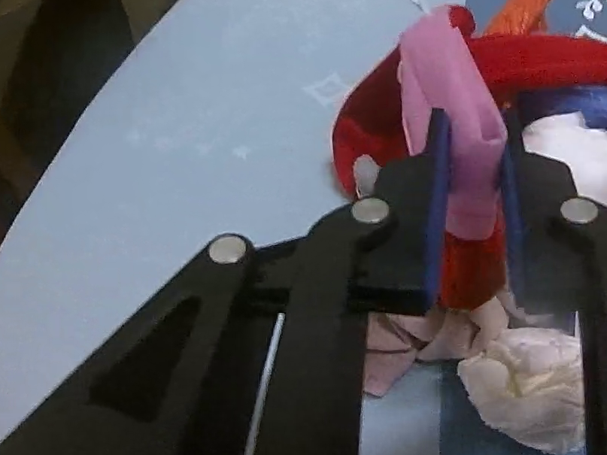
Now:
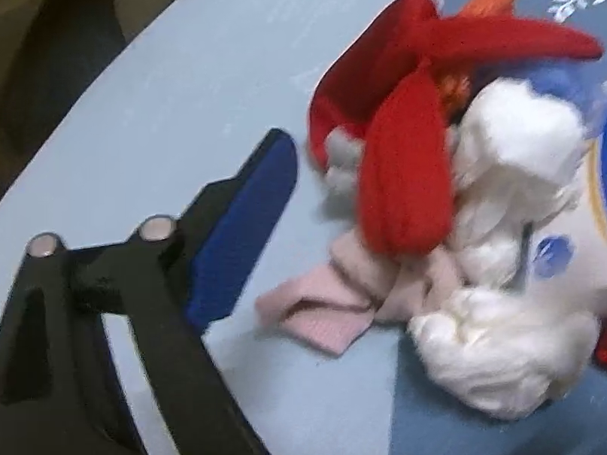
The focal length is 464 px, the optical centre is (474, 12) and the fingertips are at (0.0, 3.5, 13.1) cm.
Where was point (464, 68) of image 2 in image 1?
[505, 94]
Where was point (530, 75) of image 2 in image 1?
[579, 104]
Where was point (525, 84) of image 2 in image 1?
[576, 117]
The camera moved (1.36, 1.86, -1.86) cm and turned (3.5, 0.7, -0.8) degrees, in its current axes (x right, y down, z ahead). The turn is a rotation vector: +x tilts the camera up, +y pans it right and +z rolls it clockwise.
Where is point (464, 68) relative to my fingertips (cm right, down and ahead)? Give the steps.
Match in image 1: (505, 94)
Lens distortion: small
Without the rotation = (505, 94) rotated by (-3.5, -0.7, 0.8) degrees = (498, 124)
Shift in y = 124 - 68 = 56 px
Pixels from centre = 124 - 12 = 112 px
Depth = (focal length * move down - pixels from centre * move ahead) / shift = (464 * 1.86 - 112 * (-1.86)) / 56 = (863.04 - (-208.32)) / 56 = 1071.36 / 56 = 19.1 cm
Right of the camera = (x - centre x) * depth / focal length = (464 - 474) * 19.1 / 464 = -0.4 cm
Down from the camera = (y - centre y) * depth / focal length = (68 - 12) * 19.1 / 464 = 2.3 cm
From the fingertips = (right, down, depth) - fingertips = (-0.4, 2.3, 19.1) - (0.0, 3.5, 13.1) = (-0.4, -1.2, 6.0) cm
Is that point where the fingertips would close? no
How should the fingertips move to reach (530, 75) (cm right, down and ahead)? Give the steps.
Match in image 1: (579, 104)
Lens distortion: small
Without the rotation = (579, 104) rotated by (-3.5, -0.7, 0.8) degrees = (573, 135)
Shift in y = 135 - 75 = 60 px
Pixels from centre = 135 - 12 = 123 px
Depth = (focal length * move down - pixels from centre * move ahead) / shift = (464 * 1.86 - 123 * (-1.86)) / 60 = (863.04 - (-228.78)) / 60 = 1091.82 / 60 = 18.2 cm
Right of the camera = (x - centre x) * depth / focal length = (530 - 474) * 18.2 / 464 = 2.2 cm
Down from the camera = (y - centre y) * depth / focal length = (75 - 12) * 18.2 / 464 = 2.5 cm
From the fingertips = (right, down, depth) - fingertips = (2.2, 2.5, 18.2) - (0.0, 3.5, 13.1) = (2.2, -1.0, 5.1) cm
Is that point where the fingertips would close? no
